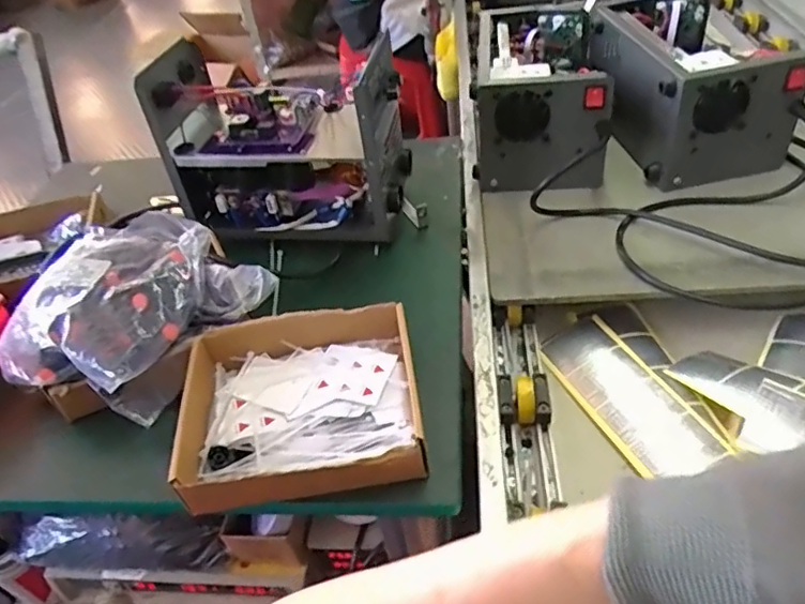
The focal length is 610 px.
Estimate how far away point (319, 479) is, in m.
0.548
